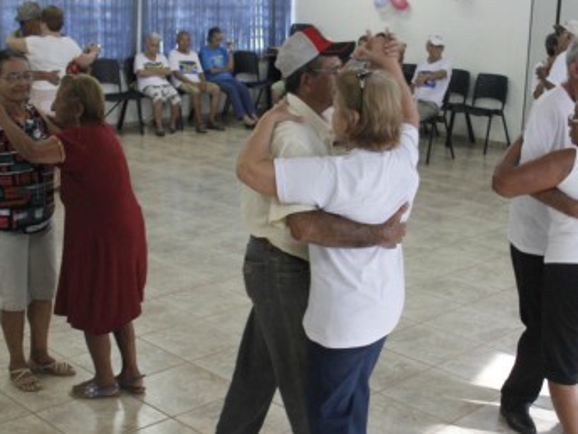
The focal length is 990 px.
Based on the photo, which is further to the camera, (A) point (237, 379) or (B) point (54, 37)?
(B) point (54, 37)

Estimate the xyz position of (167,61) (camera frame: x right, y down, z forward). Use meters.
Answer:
(-1.41, -1.81, 11.83)

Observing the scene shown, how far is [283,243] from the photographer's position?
10.0 ft

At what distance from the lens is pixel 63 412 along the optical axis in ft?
13.9

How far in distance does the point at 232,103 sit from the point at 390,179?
9.48 m

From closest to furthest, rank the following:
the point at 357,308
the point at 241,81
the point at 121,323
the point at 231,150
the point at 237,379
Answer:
the point at 357,308 → the point at 237,379 → the point at 121,323 → the point at 231,150 → the point at 241,81

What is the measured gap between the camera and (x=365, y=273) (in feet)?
9.46

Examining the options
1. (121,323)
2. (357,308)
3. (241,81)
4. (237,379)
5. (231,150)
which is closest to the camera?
(357,308)

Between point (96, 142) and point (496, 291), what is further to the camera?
point (496, 291)

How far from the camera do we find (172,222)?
7.51 m

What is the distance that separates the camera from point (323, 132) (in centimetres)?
305

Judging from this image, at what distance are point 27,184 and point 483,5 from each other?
815 cm

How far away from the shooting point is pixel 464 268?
256 inches

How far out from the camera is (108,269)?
13.3ft

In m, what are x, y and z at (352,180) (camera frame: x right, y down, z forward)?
(0.18, -0.10, 2.81)

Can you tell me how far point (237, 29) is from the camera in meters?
13.0

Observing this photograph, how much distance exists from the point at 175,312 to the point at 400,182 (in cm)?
286

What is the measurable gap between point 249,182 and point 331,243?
0.95 feet

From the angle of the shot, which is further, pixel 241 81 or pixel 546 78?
pixel 241 81

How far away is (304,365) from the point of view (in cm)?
318

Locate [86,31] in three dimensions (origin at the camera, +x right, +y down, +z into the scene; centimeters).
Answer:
(-229, -210, 1157)

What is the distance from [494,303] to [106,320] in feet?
8.40

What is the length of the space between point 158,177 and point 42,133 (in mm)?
4948
